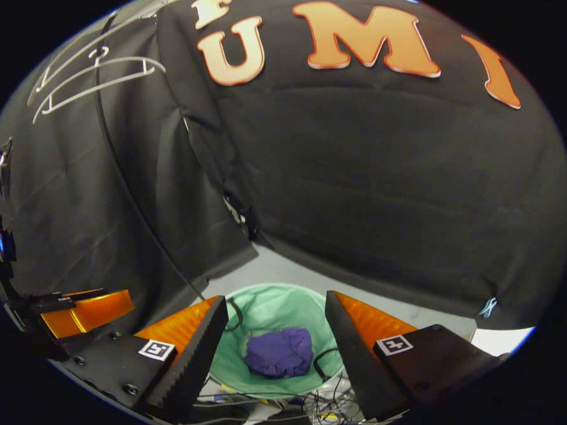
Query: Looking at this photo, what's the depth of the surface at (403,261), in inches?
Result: 28.8in
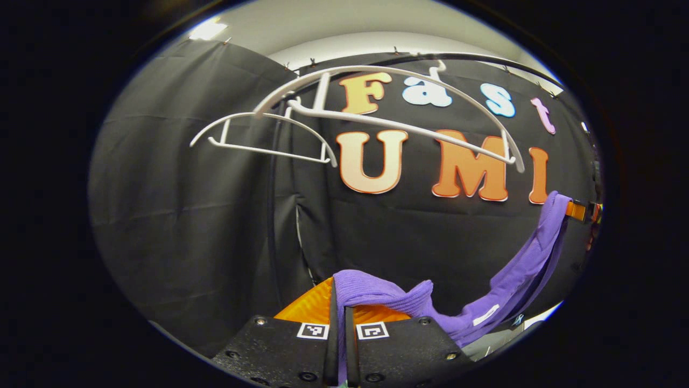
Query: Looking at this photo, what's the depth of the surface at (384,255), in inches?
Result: 30.1in
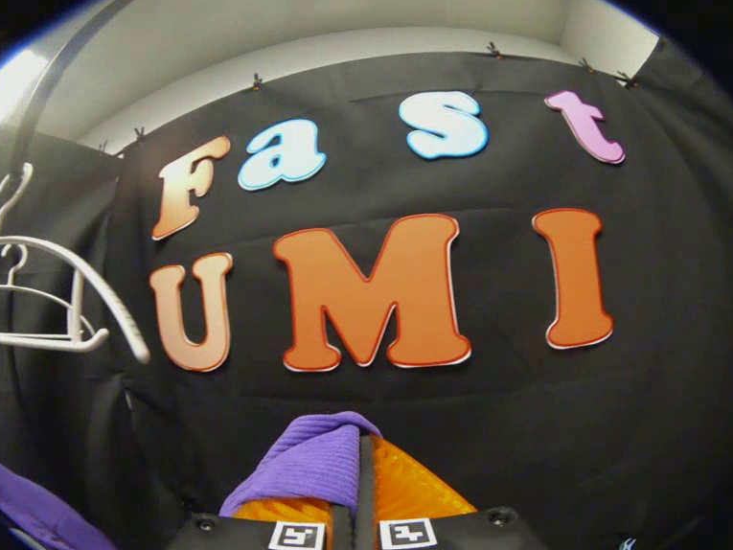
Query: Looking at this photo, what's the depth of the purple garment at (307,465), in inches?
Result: 3.6in
